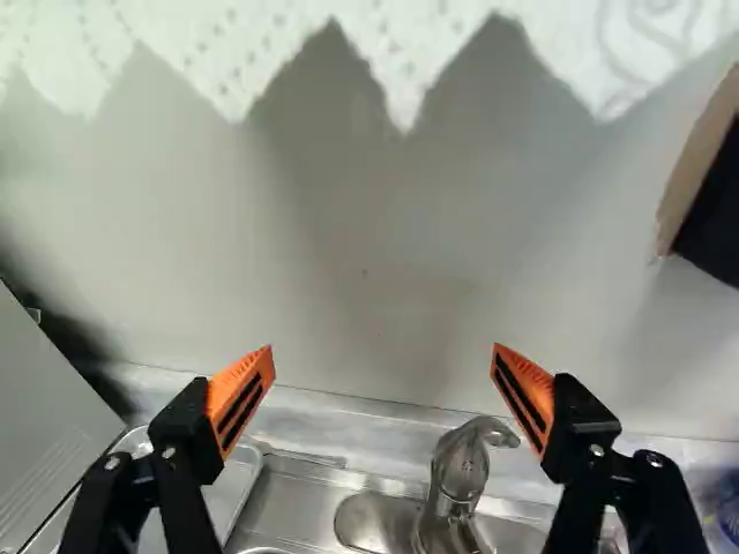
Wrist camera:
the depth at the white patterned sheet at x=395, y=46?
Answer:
~0.175 m
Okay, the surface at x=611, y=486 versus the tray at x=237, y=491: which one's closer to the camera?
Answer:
the surface at x=611, y=486
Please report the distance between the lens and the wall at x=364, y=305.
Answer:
~0.295 m
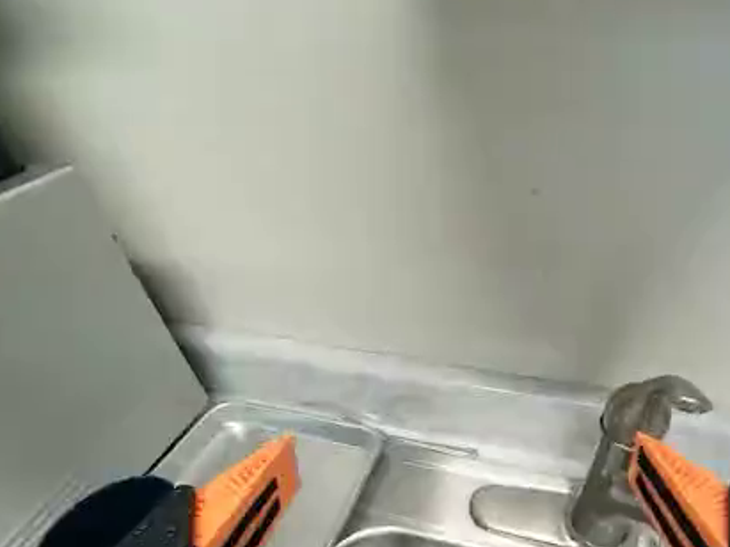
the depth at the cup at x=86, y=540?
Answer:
~0.306 m
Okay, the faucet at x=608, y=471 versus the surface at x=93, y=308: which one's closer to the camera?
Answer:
the faucet at x=608, y=471
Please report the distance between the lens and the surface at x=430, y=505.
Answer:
~0.419 m
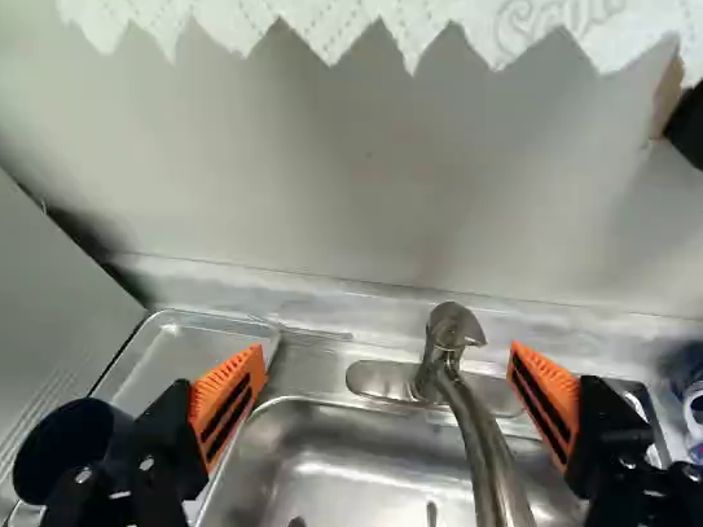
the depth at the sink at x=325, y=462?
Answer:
~0.557 m
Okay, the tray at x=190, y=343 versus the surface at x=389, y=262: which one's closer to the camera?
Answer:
the surface at x=389, y=262
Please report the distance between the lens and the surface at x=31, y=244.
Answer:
~0.382 m
